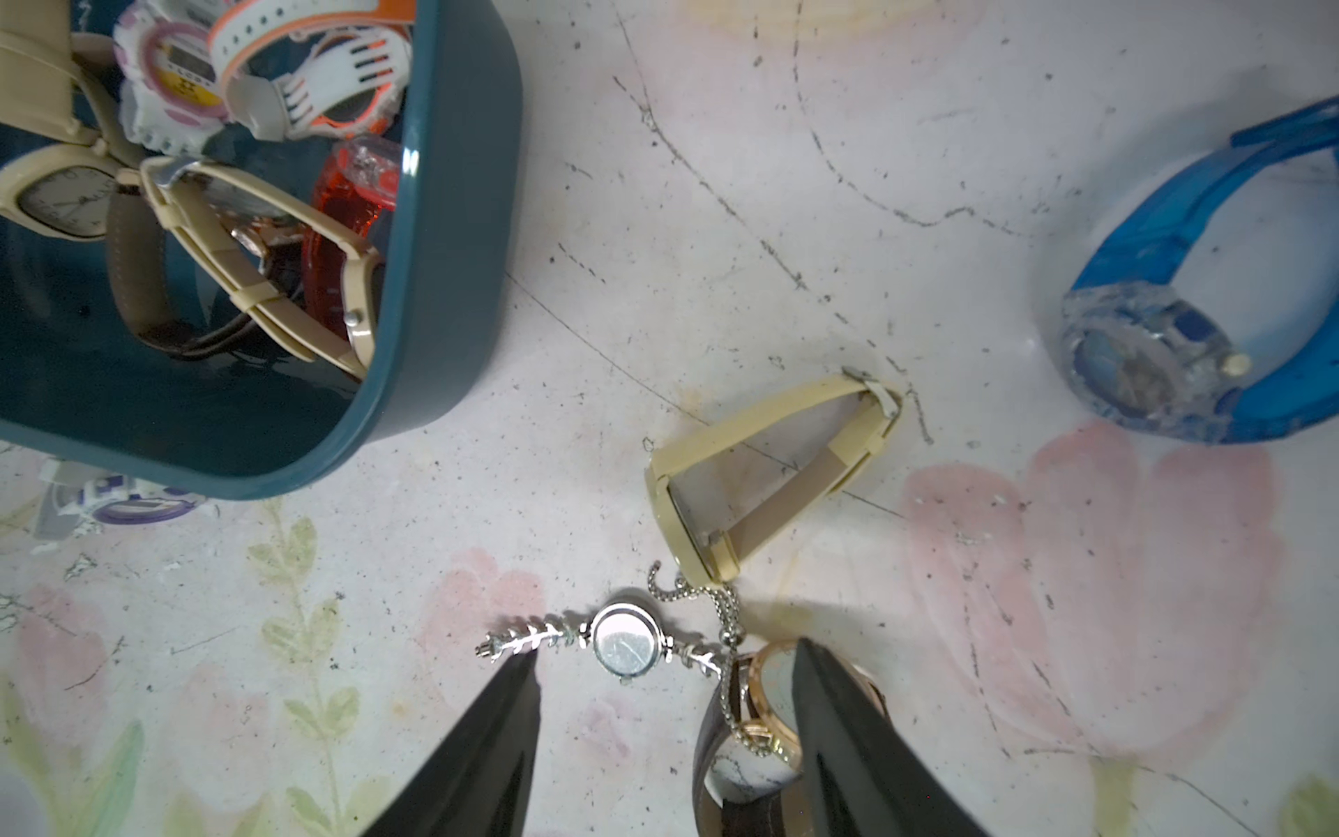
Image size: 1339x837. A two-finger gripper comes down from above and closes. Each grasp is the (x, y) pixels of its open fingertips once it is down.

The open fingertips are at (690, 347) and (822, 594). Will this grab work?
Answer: Yes

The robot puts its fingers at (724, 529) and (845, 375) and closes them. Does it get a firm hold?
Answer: No

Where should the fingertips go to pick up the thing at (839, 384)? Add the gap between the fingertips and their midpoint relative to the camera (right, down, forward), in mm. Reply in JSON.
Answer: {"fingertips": [[740, 365], [824, 545]], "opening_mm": 59, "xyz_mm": [38, 13, 148]}

